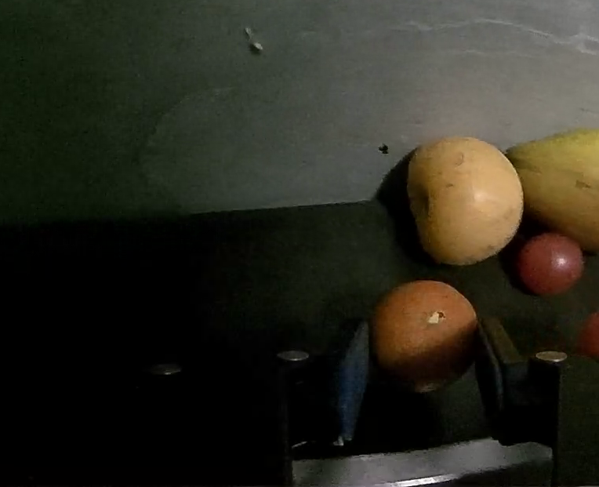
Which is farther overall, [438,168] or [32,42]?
[438,168]

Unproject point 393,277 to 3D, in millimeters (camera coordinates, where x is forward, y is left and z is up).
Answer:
(223, -35, -13)

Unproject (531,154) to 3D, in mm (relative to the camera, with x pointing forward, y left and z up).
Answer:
(216, -88, 34)

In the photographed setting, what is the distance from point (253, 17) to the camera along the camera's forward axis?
0.163m

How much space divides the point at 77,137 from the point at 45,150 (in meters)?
0.013

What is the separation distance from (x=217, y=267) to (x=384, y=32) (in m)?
0.102

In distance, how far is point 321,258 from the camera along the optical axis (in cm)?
22.6

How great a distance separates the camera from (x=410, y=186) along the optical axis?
215mm

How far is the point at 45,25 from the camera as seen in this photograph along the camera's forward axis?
6.01 inches

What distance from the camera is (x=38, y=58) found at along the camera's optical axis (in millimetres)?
162

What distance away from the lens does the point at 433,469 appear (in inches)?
6.66

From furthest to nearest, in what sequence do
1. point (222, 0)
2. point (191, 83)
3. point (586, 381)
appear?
point (191, 83) → point (222, 0) → point (586, 381)

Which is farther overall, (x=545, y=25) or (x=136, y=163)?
(x=136, y=163)

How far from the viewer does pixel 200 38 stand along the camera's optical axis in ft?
0.548

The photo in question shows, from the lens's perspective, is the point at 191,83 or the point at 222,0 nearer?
the point at 222,0

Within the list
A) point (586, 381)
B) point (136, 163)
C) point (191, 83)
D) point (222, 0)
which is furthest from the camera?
point (136, 163)

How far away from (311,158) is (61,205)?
0.319 ft

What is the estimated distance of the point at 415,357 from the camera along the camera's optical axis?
155 mm

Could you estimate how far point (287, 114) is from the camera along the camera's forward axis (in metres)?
0.198

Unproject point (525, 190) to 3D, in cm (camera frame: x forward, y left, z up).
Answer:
(21.7, -8.5, 2.0)

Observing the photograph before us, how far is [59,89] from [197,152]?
5.5 cm

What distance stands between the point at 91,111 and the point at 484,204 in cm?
13.4

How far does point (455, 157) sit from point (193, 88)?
91mm
